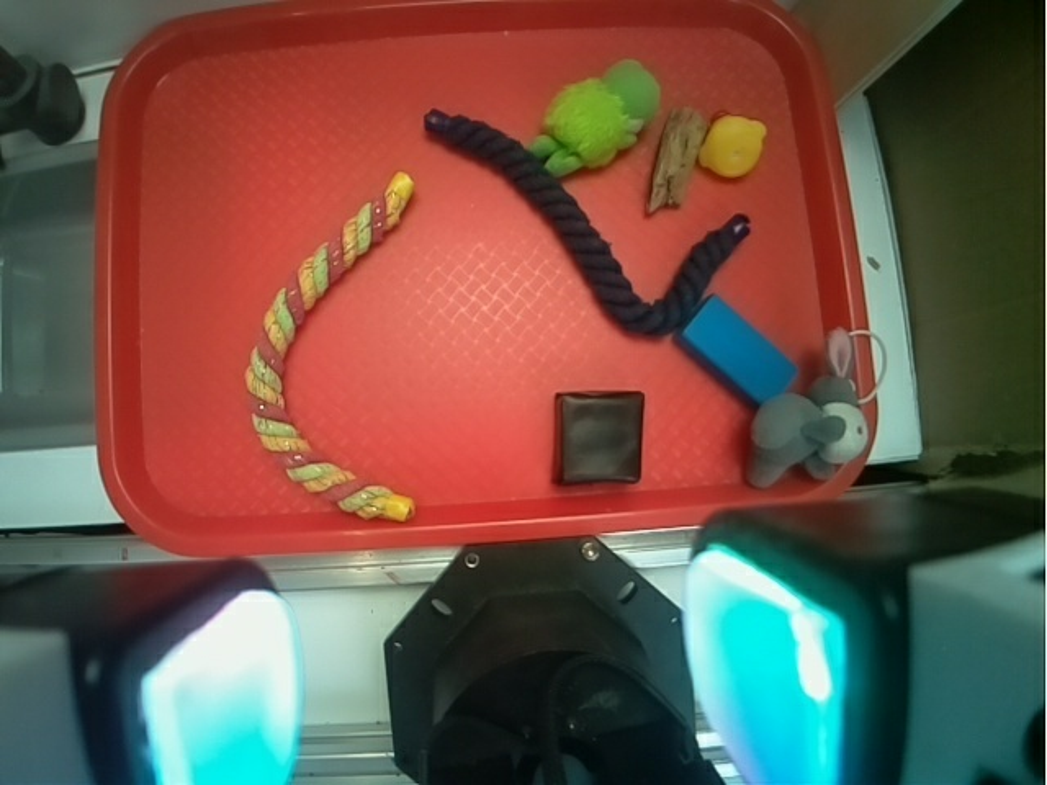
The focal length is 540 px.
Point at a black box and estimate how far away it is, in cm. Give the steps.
Position in the image: (597, 439)
Endpoints: (599, 393), (599, 483)
Apparent size = 483 - 393 = 90 px
Physical size ≈ 4.4 cm
Depth = focal length × physical size / apparent size = 540 × 4.4 / 90 = 26.4 cm
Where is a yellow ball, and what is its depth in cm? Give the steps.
Position in the image: (732, 146)
Endpoints: (721, 175), (744, 119)
Apparent size = √((744 - 721)² + (175 - 119)²) = 61 px
Physical size ≈ 3.0 cm
Depth = focal length × physical size / apparent size = 540 × 3.0 / 61 = 26.6 cm
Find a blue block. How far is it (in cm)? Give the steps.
Position in the image: (735, 349)
Endpoints: (721, 377), (758, 331)
Apparent size = √((758 - 721)² + (377 - 331)²) = 59 px
Physical size ≈ 3.1 cm
Depth = focal length × physical size / apparent size = 540 × 3.1 / 59 = 28.4 cm
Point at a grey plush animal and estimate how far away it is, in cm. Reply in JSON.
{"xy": [804, 429], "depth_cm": 24.7}
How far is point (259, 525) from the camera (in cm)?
27.2
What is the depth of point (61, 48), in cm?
28.4
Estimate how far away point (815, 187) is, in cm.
29.1
